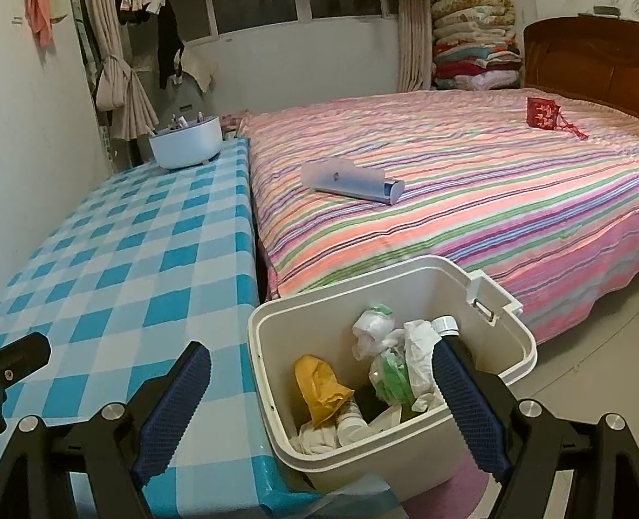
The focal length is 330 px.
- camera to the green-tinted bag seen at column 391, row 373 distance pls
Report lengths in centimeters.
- ~28.4 centimeters
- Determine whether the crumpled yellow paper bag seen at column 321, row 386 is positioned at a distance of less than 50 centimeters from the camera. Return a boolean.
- True
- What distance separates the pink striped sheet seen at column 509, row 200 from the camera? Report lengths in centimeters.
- ~45.3 centimeters
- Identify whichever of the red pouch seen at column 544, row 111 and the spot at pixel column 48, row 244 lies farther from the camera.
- The red pouch seen at column 544, row 111
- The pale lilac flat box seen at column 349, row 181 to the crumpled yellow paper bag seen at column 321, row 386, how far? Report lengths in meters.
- ~0.286 meters
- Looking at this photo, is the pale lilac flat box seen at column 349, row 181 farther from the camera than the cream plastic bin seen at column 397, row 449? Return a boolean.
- True
